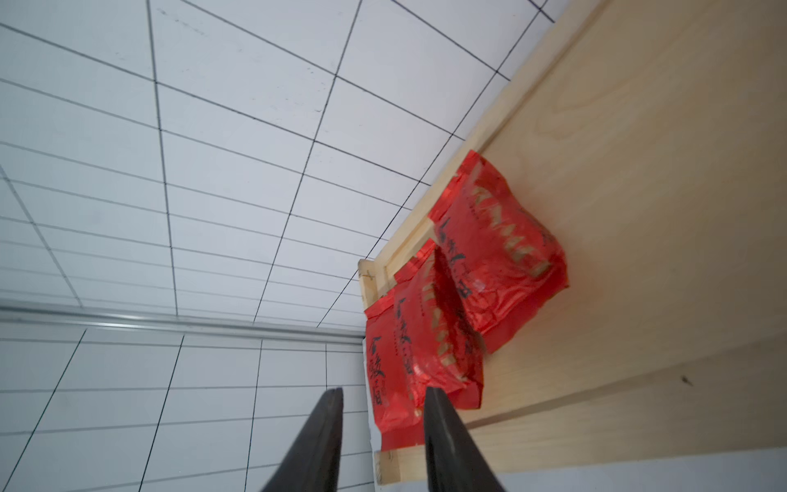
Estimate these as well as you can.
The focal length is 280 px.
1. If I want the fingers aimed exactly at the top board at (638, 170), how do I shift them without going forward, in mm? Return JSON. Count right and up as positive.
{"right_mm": 102, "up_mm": 64}
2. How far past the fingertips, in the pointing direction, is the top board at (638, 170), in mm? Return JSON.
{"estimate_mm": 50}
